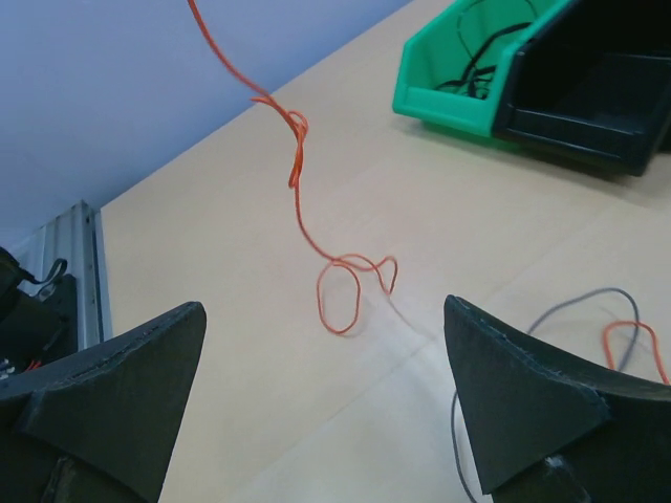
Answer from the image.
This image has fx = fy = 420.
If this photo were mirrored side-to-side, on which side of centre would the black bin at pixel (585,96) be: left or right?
Left.
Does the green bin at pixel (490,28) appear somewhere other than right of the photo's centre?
No.
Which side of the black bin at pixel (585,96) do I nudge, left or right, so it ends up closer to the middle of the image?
Right.
